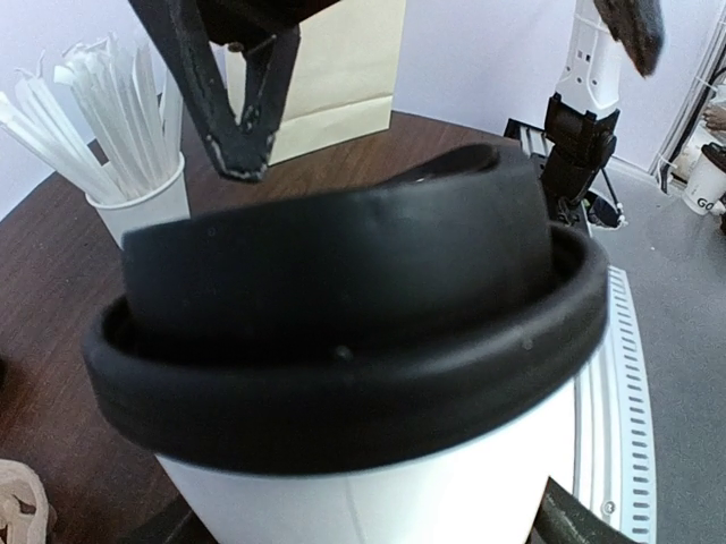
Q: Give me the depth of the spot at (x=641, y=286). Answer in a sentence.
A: Relative to the camera, the spot at (x=641, y=286) sits at a depth of 38 centimetres.
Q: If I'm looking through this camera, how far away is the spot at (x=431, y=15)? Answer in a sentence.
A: The spot at (x=431, y=15) appears at a camera distance of 51 centimetres.
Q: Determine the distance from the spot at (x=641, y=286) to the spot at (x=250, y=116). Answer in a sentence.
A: The 3D distance between the spot at (x=641, y=286) and the spot at (x=250, y=116) comes to 45 centimetres.
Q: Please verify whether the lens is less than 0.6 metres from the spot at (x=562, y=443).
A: yes
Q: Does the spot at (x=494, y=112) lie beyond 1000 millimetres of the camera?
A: no
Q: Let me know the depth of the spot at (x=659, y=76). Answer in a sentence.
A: The spot at (x=659, y=76) appears at a camera distance of 45 centimetres.
